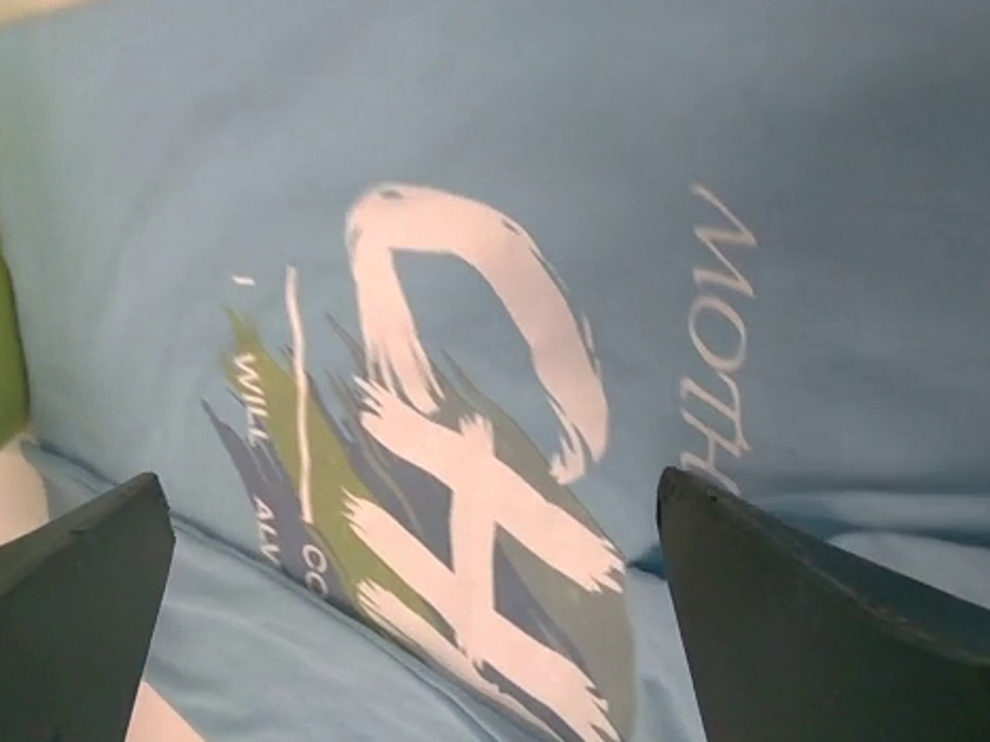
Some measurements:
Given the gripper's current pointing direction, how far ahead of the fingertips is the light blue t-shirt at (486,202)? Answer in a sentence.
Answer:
The forward offset of the light blue t-shirt from the gripper's fingertips along the approach axis is 10.7 centimeters.
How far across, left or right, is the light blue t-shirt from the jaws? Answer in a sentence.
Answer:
Compared with the fingertips, the light blue t-shirt sits off to the side by 2.0 centimeters to the right.
